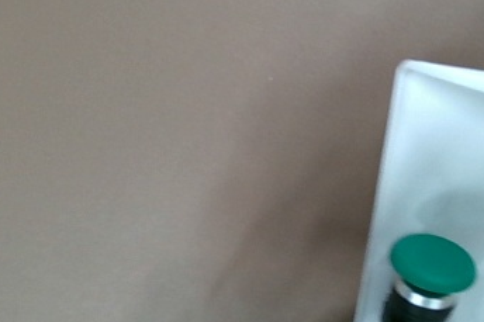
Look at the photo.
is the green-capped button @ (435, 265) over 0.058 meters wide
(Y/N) N.
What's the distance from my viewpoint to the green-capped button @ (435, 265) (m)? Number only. 0.224
